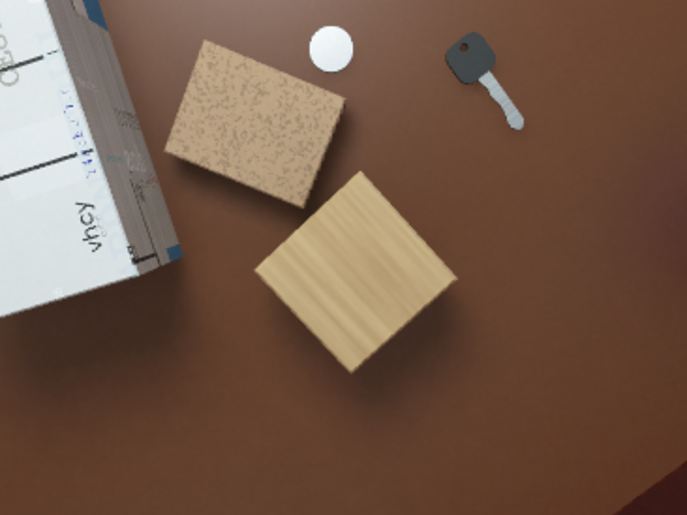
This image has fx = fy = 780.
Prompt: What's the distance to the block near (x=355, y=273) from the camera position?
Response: Approximately 320 millimetres.

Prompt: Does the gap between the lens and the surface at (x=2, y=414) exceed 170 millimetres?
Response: Yes.

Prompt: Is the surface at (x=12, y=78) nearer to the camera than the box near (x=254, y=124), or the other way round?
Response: The surface at (x=12, y=78).

